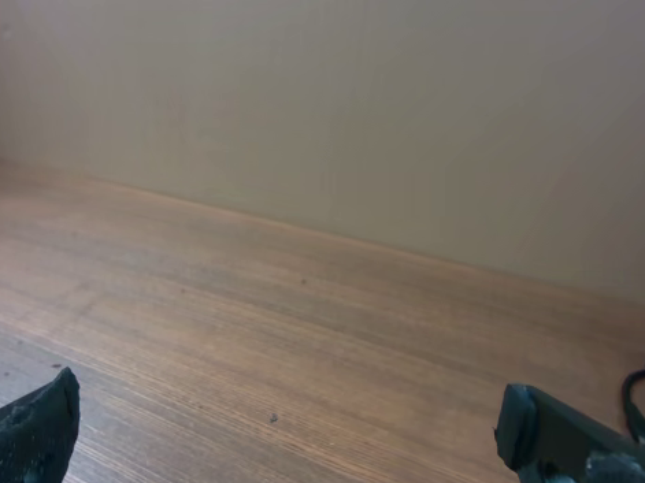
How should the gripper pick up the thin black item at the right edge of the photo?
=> Move the gripper or camera to the right first to see the rest of it, then pinch it gently so it isn't tugged.
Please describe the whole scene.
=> A brown surface with wood grain stretches across the view and meets a plain, pale wall behind it. A dark gripper finger shows in each lower corner, and part of a thin black curved item pokes in at the right edge. The middle of the surface is bare apart from a few small specks.
how much further back is the plain beige wall at (340,108) compared to point (567,370)
=> ~18 centimeters.
is point (211,129) closer than 35 centimeters to the camera
=> No.
Please report the distance between the lens and point (406,259).
=> ~61 centimeters.
Point (459,437) vs point (544,214), which is nearer the lens?
=> Point (459,437).
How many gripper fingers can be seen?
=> Two
